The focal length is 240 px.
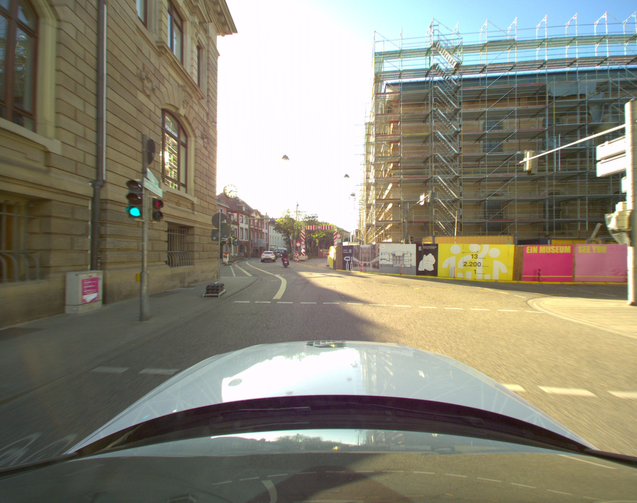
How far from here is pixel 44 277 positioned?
5.47m

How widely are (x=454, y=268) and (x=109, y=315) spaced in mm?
15271

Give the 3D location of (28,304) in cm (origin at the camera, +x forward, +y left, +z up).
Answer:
(502, 620, -114)

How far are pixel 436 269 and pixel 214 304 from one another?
12454 mm

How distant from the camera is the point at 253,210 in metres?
64.1

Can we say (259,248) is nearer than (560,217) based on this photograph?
No

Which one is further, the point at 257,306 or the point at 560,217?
the point at 560,217

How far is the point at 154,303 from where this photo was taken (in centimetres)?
710

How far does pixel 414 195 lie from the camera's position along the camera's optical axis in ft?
78.5

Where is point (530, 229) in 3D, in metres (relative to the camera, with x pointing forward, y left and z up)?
(22.91, -20.00, 1.97)

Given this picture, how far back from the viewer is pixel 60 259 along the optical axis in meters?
5.69

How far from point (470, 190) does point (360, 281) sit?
731 inches

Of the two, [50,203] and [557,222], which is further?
[557,222]

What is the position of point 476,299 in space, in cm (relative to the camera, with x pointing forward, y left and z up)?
(790, -510, -160)

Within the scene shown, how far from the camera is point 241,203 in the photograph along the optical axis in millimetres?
66095

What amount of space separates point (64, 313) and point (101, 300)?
0.72 metres

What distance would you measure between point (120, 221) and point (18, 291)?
2.78 metres

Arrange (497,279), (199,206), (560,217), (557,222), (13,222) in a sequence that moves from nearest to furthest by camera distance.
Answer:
(13,222)
(199,206)
(497,279)
(560,217)
(557,222)

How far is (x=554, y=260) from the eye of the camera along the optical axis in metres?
12.7

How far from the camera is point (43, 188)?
17.5 feet

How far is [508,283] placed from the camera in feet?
39.6

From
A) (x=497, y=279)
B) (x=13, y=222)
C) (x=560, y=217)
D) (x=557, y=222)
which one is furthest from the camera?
(x=557, y=222)

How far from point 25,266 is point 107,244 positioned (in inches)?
60.8
